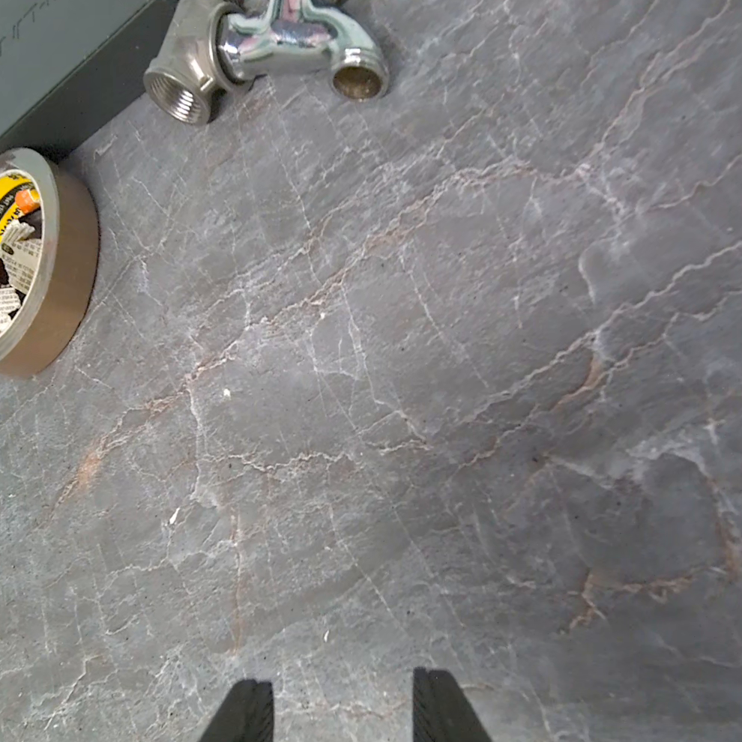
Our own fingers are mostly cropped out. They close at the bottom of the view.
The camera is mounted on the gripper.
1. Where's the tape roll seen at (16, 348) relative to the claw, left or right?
Left!
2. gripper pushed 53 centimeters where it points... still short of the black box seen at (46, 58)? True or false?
false
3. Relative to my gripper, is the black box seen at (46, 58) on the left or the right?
Confirmed: left.
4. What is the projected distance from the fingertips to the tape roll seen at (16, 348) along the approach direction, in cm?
It's 15.3 centimeters.
